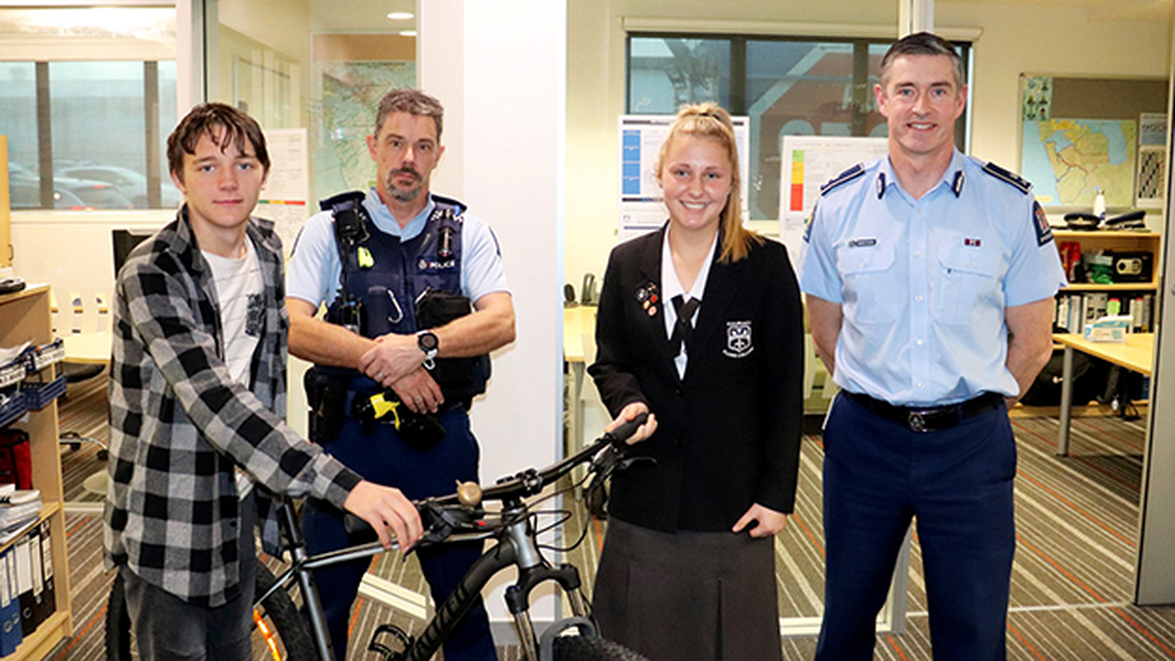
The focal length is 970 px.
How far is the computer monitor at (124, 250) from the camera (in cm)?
491.4
